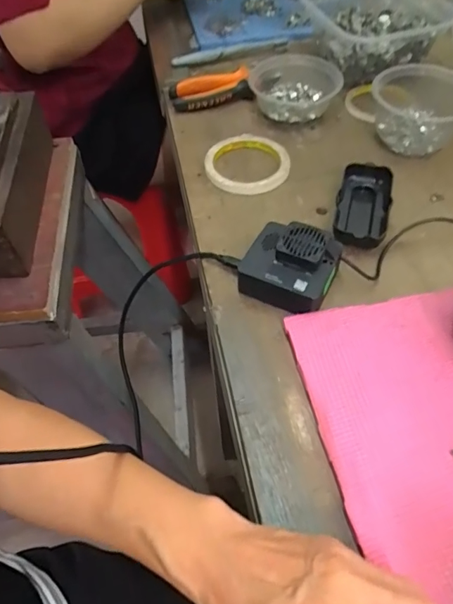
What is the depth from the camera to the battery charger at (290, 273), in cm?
42.1
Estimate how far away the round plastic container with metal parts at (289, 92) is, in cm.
59.9
